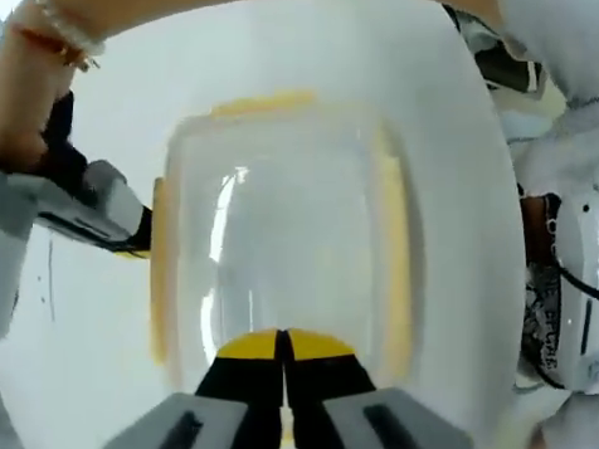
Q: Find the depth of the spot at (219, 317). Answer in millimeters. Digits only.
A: 212
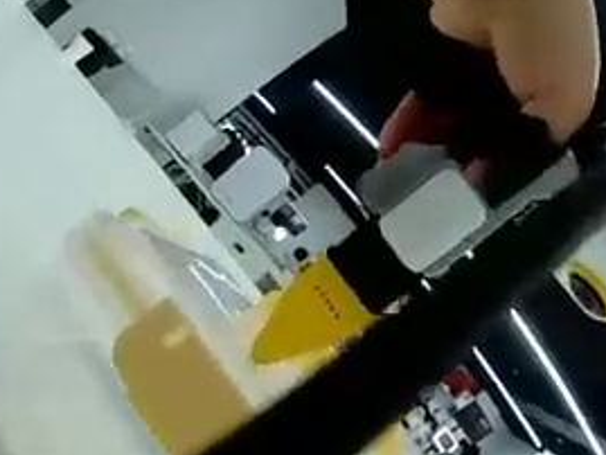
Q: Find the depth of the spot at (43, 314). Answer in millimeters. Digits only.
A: 214
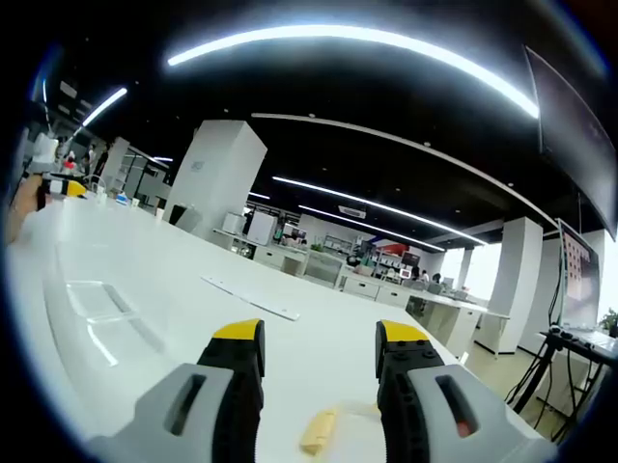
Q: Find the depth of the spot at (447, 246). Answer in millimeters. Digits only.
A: 4641
